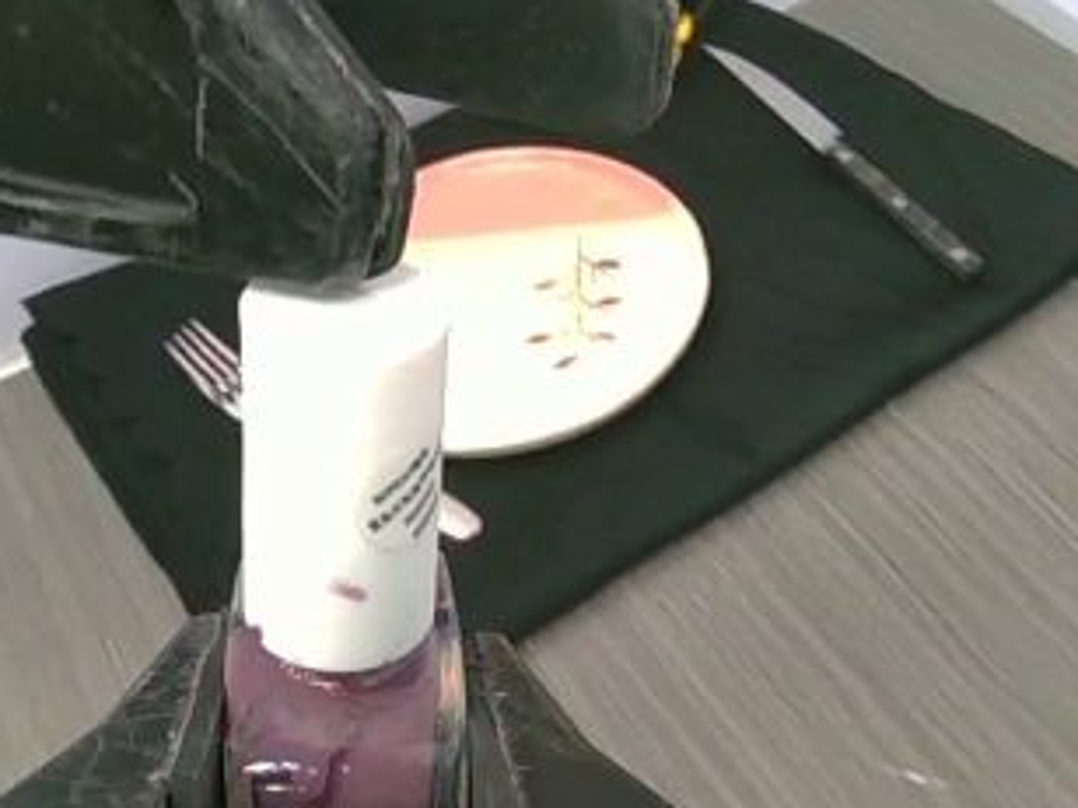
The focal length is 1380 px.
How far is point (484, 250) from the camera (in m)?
0.705
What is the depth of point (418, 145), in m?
0.787
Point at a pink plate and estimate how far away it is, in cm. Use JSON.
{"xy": [572, 257], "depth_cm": 68.6}
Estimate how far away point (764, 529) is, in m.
0.579
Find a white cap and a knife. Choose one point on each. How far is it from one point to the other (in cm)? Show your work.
White cap: at (341, 484), depth ~ 10.1 cm
Knife: at (852, 169), depth ~ 68.0 cm
Offset in the image plane ~ 28.7 cm
Depth offset = 68.0 - 10.1 = 57.9 cm
Distance = sqrt(offset in the image plane**2 + depth offset**2) = sqrt(28.7**2 + 57.9**2) = 64.6 cm
